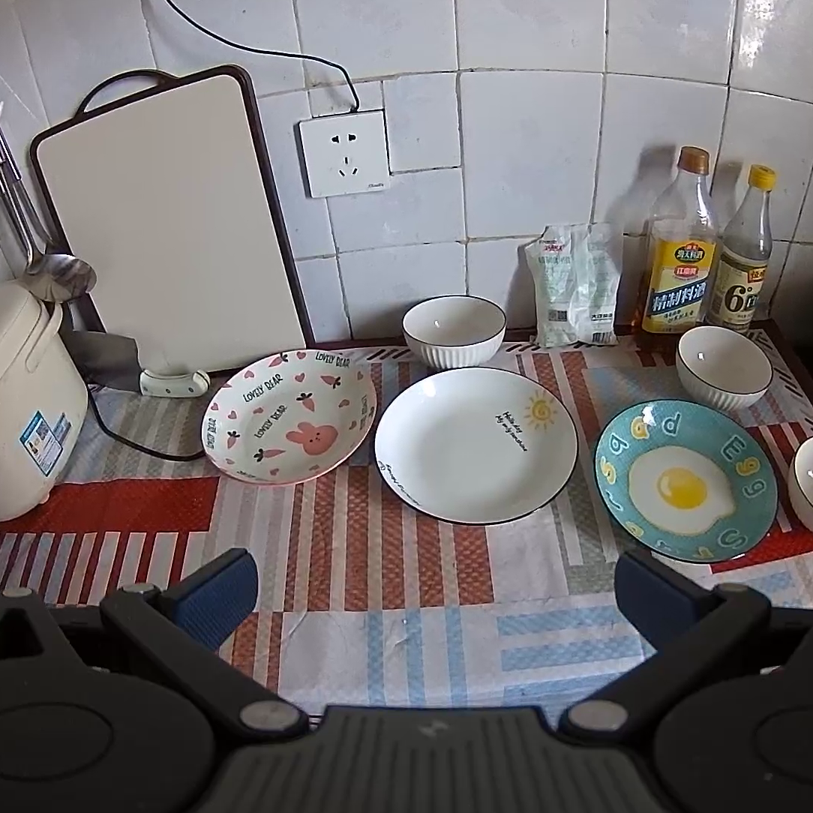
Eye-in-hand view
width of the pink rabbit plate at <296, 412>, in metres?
0.201 m
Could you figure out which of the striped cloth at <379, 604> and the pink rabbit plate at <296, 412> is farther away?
The pink rabbit plate
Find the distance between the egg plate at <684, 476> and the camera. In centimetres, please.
53.5 cm
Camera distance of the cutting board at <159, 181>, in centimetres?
51.1 cm
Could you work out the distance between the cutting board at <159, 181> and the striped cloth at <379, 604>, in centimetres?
48.7 cm
